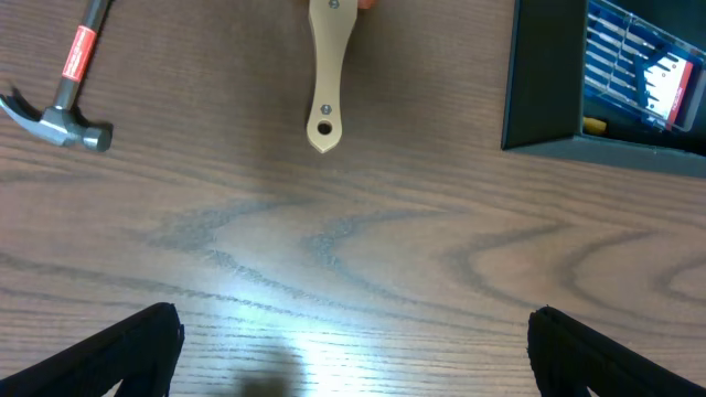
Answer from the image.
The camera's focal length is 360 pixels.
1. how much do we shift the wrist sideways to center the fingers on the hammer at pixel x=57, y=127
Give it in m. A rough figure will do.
0.19 meters left
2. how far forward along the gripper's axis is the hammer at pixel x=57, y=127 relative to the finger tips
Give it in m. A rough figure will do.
~0.15 meters
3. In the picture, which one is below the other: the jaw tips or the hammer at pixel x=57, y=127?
the jaw tips
